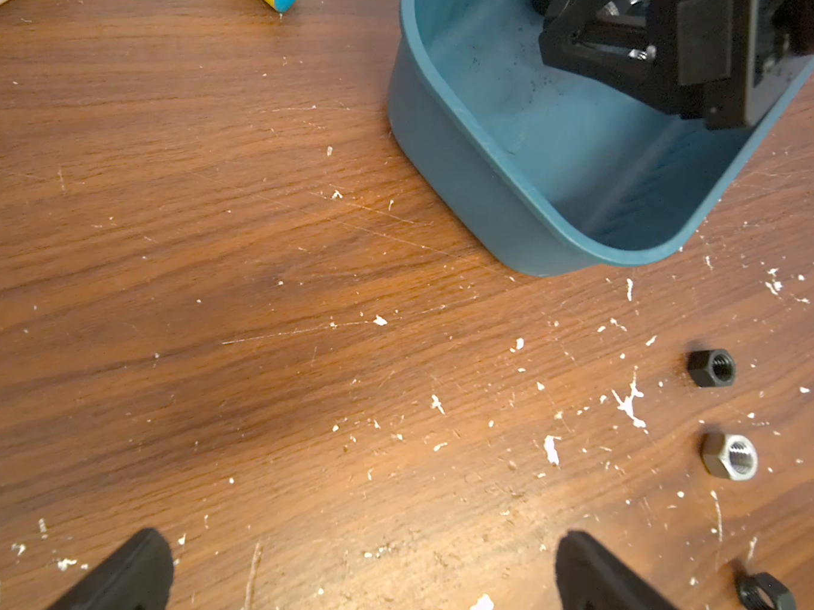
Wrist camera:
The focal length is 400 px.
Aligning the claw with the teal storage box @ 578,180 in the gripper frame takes 13.6 centimetres to the right and 4.2 centimetres up.
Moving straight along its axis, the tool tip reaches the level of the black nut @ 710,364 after 13.5 centimetres.
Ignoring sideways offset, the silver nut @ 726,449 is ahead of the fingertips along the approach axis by 10.8 centimetres.
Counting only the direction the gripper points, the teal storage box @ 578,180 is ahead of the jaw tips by 19.4 centimetres.
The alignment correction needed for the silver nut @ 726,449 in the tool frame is 20.8 centimetres to the right and 8.0 centimetres down.
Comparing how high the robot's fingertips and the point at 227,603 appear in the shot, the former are higher.
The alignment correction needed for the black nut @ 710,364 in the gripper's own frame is 20.6 centimetres to the right and 4.5 centimetres down.
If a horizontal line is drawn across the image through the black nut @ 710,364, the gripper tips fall below it.
